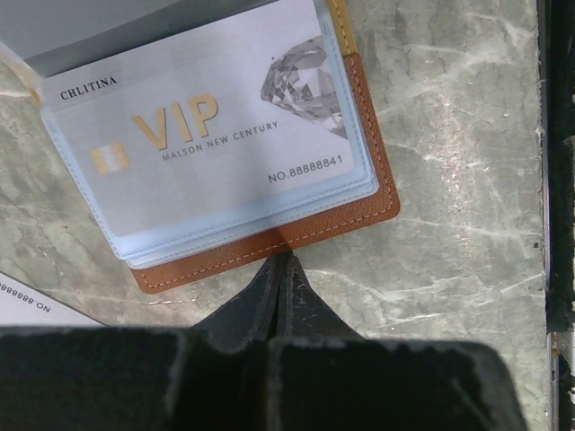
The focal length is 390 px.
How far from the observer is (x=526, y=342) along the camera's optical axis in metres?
0.16

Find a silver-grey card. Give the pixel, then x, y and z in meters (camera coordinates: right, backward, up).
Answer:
[209,152], at (-0.024, -0.123, 0.020)

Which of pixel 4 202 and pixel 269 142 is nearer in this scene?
pixel 269 142

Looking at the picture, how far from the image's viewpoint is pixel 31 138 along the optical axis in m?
0.14

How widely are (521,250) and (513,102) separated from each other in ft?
0.19

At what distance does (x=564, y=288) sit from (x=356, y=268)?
0.09 metres

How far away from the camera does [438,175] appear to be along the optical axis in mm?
138

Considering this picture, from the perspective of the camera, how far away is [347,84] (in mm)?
117

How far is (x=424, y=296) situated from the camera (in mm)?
157

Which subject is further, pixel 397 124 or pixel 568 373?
pixel 568 373

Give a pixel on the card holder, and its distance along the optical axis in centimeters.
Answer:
[344,215], 13.8 centimeters

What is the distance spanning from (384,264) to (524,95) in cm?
7.7

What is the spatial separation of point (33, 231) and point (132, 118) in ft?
0.23

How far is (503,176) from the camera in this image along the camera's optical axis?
0.14 metres

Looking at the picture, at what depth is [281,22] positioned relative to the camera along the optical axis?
110 mm

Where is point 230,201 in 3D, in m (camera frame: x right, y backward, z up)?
(-0.019, -0.130, 0.005)

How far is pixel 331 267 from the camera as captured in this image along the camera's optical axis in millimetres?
153

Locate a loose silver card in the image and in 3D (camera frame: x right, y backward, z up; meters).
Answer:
[21, 303], at (-0.110, -0.162, -0.036)

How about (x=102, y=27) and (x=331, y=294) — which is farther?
(x=331, y=294)

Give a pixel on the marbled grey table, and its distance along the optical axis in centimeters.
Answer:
(461, 136), 13.3 centimeters

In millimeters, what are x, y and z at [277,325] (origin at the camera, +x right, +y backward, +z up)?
(-2, -83, -24)
